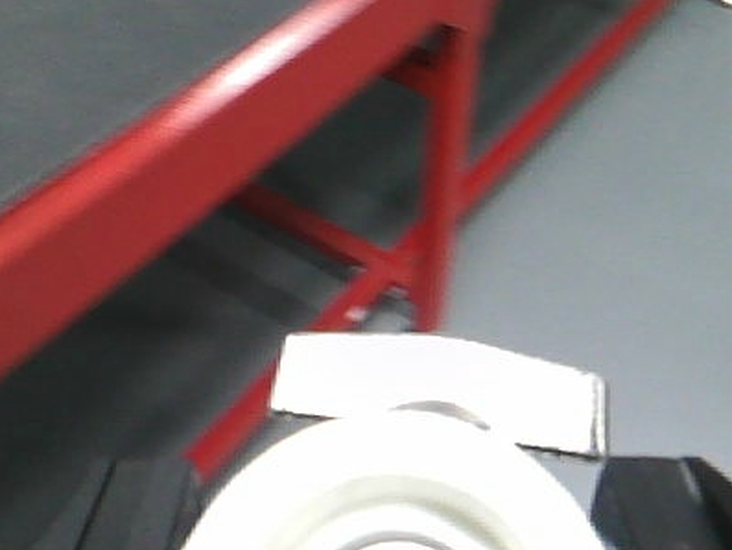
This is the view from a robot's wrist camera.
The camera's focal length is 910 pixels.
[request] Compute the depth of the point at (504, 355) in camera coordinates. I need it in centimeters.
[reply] 19.2 cm.
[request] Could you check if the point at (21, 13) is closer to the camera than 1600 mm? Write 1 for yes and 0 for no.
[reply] 1
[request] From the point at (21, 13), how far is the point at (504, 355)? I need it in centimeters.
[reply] 65.3 cm.
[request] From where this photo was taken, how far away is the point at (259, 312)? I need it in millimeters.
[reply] 1518 mm.
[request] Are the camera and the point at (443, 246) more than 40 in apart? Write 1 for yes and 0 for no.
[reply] 1
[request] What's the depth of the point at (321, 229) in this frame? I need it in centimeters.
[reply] 157.0 cm.
